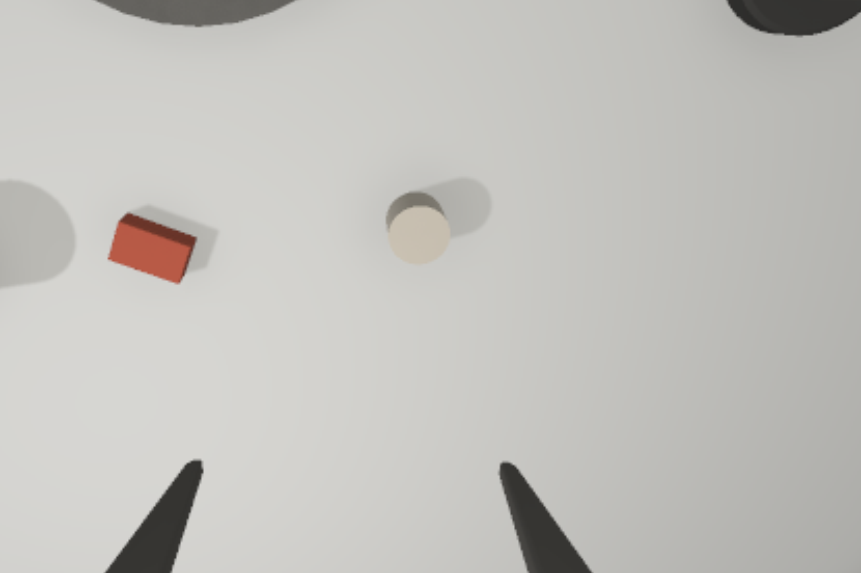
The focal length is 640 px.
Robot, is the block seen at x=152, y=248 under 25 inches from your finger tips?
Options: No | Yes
Yes
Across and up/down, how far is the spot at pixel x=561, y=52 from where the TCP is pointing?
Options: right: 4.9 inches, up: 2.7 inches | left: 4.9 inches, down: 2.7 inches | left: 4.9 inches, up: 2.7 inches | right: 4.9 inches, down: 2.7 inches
right: 4.9 inches, up: 2.7 inches
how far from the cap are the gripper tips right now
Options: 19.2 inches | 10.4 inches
10.4 inches
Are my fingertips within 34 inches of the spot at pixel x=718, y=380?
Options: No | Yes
Yes
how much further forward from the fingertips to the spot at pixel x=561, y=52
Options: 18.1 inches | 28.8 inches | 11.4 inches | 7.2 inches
11.4 inches
